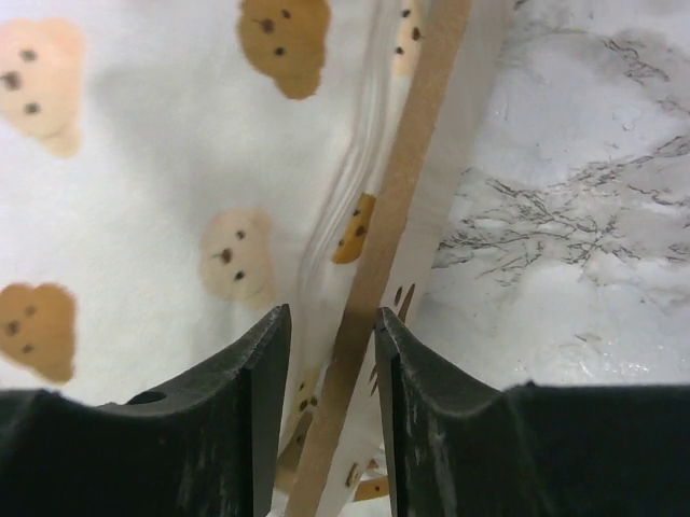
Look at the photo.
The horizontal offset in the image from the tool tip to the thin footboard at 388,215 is 2.0 centimetres right.
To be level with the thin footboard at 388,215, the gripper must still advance 2.7 centimetres.
